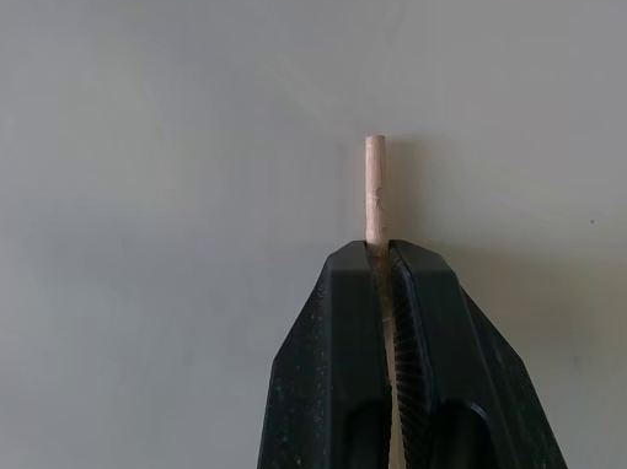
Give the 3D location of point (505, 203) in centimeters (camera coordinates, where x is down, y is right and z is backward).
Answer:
(-0.7, 4.4, -10.9)

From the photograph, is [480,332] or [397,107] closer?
[480,332]

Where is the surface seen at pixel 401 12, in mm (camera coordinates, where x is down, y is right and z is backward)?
(-52, 20, -110)

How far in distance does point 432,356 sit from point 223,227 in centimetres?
5.9

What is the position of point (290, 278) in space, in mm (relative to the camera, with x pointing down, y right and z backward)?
(9, -5, -107)

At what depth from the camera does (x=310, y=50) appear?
4.29 inches

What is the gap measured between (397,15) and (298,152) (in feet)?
0.132

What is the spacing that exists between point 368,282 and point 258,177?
0.145 feet

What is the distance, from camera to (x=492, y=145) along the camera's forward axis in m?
0.110

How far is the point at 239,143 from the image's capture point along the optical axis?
108 millimetres

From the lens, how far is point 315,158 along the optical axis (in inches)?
4.23

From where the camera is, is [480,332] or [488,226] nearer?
[480,332]

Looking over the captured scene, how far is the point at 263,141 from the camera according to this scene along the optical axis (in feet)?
0.354

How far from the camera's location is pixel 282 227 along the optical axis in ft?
0.351

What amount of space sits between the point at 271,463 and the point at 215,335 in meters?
0.054

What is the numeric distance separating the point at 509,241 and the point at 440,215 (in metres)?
0.017

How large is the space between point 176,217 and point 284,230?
24mm

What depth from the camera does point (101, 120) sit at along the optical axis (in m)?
0.109

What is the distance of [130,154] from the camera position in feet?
0.355

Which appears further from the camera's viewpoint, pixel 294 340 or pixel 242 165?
pixel 242 165

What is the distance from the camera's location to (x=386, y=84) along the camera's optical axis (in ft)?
0.357
